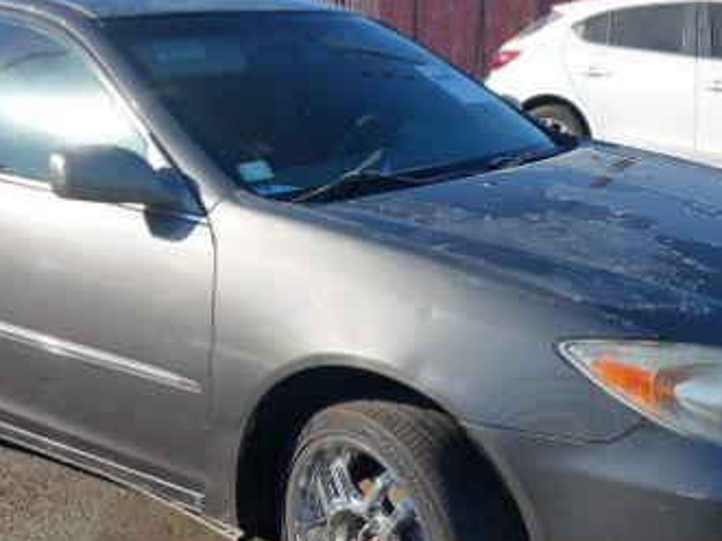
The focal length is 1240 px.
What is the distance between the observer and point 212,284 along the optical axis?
3135mm

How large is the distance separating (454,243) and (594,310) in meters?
0.42

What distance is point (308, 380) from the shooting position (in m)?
3.03

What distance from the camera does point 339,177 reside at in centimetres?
346

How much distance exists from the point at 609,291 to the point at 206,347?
103 centimetres

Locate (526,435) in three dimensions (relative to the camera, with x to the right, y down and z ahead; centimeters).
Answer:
(35, 35, 262)

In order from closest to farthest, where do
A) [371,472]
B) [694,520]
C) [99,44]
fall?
[694,520] < [371,472] < [99,44]

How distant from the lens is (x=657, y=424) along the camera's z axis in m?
2.54

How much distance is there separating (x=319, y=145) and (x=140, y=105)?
1.73 feet

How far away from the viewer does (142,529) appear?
12.6 feet

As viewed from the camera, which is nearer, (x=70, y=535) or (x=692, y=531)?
(x=692, y=531)

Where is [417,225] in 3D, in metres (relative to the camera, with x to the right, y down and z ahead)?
(0.14, -0.11, 3.07)

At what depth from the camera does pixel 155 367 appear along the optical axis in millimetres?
3275

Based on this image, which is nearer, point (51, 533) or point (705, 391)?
point (705, 391)

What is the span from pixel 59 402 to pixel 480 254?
55.4 inches

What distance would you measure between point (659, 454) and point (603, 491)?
139 millimetres

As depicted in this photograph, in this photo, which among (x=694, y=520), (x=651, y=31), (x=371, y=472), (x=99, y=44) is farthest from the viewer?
(x=651, y=31)

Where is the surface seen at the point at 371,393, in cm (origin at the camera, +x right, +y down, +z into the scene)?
(3, 29, 294)

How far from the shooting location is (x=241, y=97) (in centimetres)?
365

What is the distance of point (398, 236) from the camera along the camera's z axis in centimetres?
299

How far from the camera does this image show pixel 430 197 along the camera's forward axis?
11.0 feet

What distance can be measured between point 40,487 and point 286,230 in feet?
5.50

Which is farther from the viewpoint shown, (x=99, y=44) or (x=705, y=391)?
(x=99, y=44)
